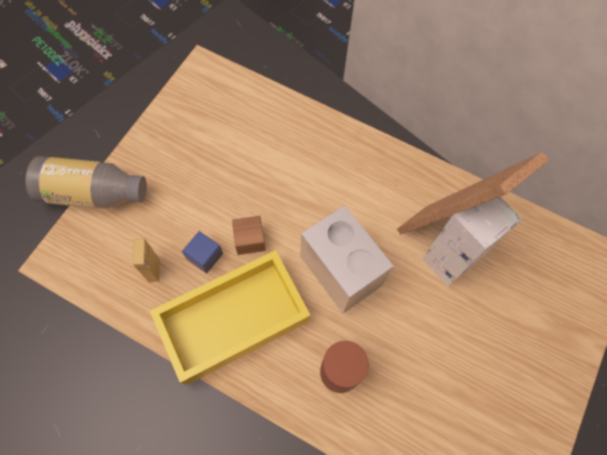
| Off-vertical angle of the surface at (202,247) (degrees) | 90 |
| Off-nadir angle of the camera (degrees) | 22 |
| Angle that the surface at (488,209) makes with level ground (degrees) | 0 |
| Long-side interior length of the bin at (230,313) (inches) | 5.0 |
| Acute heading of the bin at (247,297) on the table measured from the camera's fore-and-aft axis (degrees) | 60 |
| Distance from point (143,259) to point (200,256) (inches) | 2.5 |
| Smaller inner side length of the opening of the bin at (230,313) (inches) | 2.5 |
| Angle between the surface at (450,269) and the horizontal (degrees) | 90 |
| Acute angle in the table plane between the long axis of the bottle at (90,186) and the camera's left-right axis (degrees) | 6 |
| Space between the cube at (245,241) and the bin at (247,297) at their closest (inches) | 0.6 |
